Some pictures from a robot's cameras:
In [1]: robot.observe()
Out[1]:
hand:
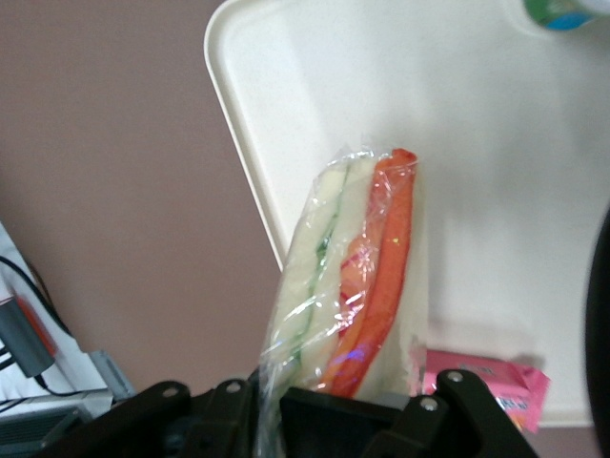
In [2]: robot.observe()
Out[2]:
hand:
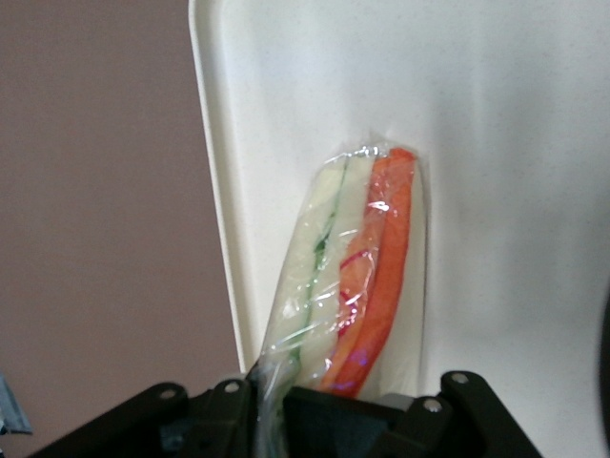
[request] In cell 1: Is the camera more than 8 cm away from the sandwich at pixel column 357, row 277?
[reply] yes
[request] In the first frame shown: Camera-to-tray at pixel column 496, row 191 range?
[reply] roughly 25.6 cm
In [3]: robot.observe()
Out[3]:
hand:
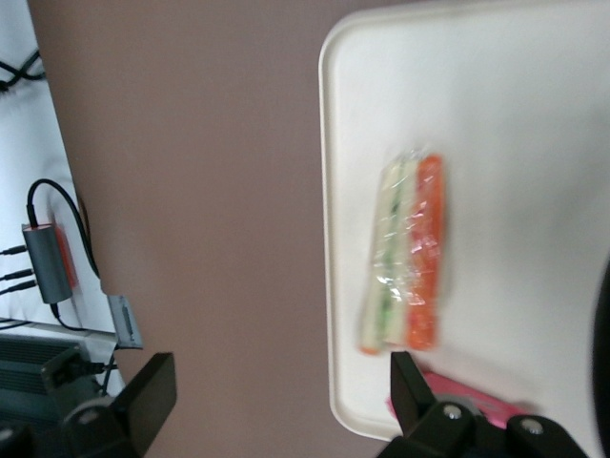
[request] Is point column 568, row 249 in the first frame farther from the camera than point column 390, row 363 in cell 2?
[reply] yes
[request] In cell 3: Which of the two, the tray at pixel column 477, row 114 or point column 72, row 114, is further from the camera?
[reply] point column 72, row 114
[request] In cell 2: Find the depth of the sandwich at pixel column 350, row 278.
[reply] roughly 13.5 cm
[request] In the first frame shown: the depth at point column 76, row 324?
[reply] roughly 41.5 cm
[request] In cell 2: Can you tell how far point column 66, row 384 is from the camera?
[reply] roughly 30.0 cm
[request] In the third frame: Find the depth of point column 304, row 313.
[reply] roughly 36.5 cm
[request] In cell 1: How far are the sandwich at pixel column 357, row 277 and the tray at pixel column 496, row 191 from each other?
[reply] roughly 16.3 cm
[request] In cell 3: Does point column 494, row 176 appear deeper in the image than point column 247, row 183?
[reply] no
